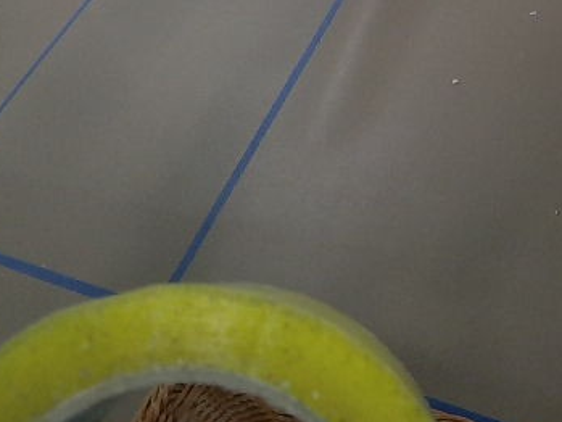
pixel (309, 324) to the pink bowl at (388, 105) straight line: pink bowl not visible
est. distance pixel (205, 119) to pixel (237, 113): 3.5 cm
camera depth of pixel (319, 168): 56.1 cm
distance the tape at (250, 345) to pixel (73, 31): 84.2 cm
